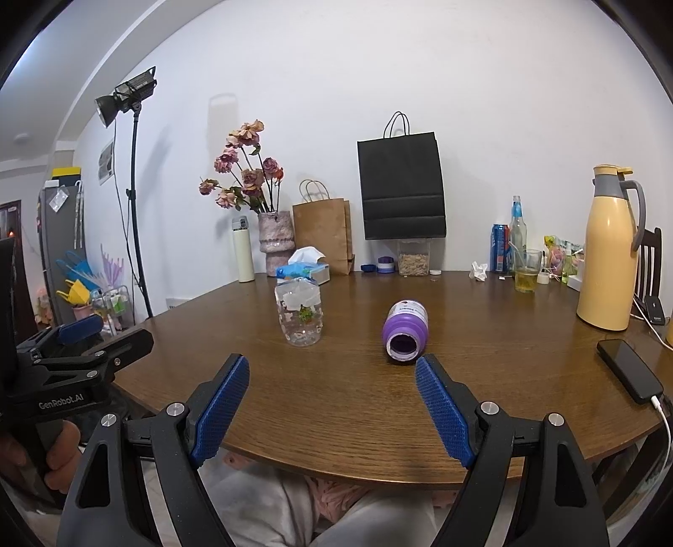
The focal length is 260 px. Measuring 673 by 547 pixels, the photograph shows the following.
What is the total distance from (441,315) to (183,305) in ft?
2.19

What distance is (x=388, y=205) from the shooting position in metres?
0.74

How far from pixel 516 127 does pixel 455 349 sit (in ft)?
2.78

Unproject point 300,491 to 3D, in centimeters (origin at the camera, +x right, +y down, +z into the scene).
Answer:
(-5.3, 34.4, 32.6)

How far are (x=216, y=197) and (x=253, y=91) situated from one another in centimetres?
51.9

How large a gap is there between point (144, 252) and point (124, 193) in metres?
0.50

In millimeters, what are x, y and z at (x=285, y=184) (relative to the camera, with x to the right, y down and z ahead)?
(-183, -385, 942)

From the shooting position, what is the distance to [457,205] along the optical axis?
77.6cm

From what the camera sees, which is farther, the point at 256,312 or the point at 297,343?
the point at 256,312

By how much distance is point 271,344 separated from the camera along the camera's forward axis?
16.16 inches

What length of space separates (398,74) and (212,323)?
100.1 cm

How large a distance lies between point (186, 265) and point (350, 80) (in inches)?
46.27

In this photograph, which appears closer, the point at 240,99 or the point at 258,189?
the point at 258,189

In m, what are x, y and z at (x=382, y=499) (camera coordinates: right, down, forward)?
(0.070, 0.308, 0.270)

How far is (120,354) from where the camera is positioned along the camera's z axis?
11.9 cm

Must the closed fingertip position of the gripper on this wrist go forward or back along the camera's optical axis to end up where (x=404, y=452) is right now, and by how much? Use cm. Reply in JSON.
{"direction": "forward", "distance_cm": 5.3}

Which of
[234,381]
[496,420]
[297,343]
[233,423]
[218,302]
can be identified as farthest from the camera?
[218,302]

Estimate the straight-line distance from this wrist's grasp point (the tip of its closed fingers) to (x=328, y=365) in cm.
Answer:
22.2

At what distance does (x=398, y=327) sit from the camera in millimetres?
315

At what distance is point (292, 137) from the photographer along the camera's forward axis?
882mm

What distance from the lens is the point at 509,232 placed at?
0.71 m

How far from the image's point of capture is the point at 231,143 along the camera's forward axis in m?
0.74

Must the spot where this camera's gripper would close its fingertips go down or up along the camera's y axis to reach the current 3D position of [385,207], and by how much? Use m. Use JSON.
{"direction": "up", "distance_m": 0.266}

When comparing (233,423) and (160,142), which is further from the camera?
(160,142)

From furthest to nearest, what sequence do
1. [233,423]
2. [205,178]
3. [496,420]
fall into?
1. [205,178]
2. [233,423]
3. [496,420]

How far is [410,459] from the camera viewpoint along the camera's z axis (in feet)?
0.57

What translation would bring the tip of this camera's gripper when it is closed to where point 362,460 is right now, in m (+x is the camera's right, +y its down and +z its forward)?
(0.024, 0.112, 0.051)
